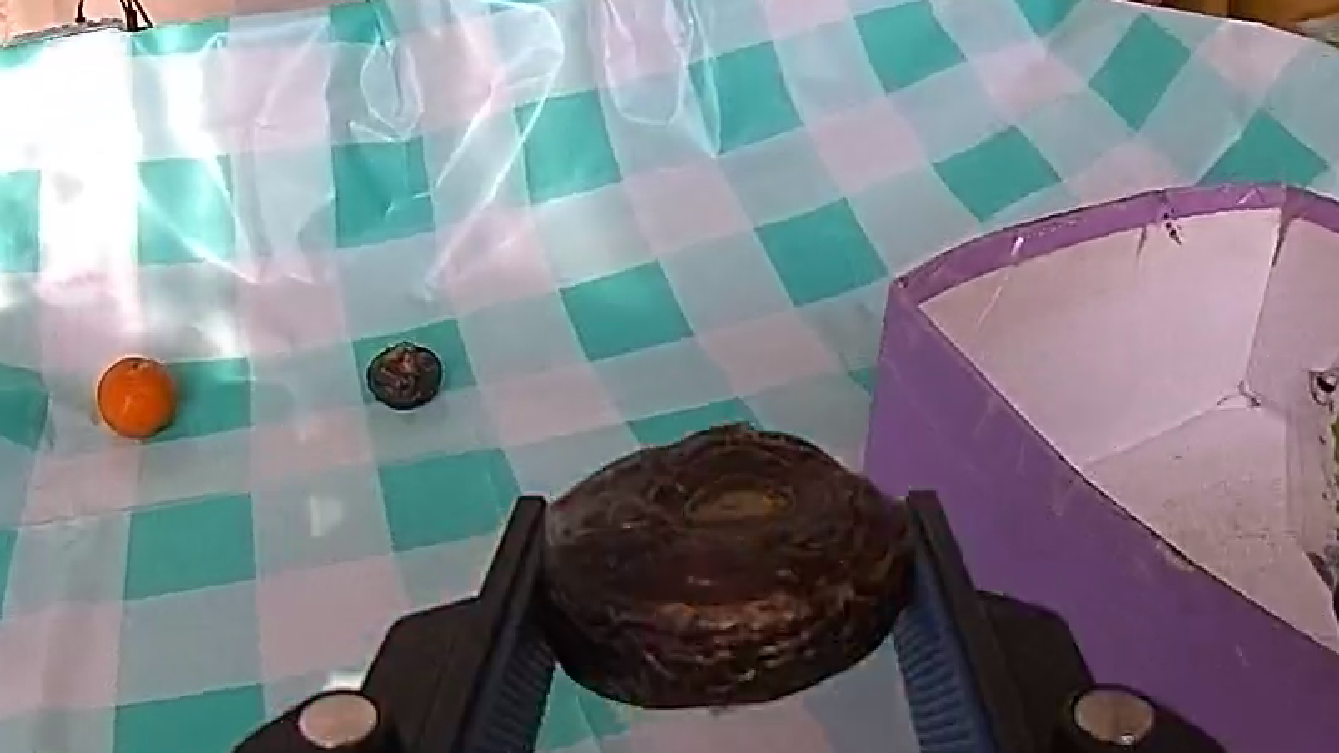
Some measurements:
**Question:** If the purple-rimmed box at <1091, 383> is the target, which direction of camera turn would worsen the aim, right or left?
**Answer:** left

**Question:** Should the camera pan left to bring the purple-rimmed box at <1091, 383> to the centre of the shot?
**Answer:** no

